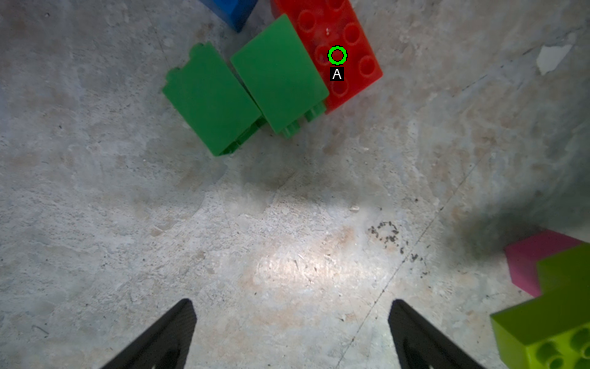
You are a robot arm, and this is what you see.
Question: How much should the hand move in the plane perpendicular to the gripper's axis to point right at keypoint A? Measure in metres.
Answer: right 0.024 metres / up 0.097 metres

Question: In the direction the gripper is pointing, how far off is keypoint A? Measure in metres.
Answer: 0.062 metres

